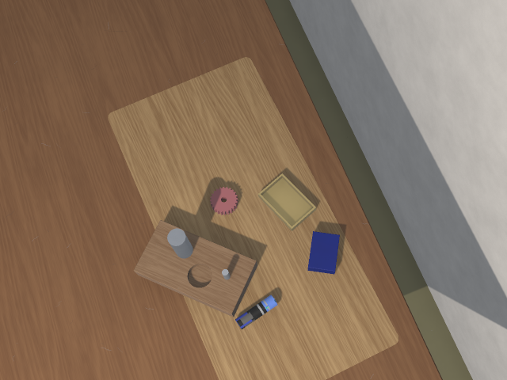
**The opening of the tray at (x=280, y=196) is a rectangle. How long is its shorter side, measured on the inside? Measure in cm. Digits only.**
5

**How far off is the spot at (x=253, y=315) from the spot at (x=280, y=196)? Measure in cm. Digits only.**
20

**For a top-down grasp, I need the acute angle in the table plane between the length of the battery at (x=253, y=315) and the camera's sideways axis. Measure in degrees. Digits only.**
33

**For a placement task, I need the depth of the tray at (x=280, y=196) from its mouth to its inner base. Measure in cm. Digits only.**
1

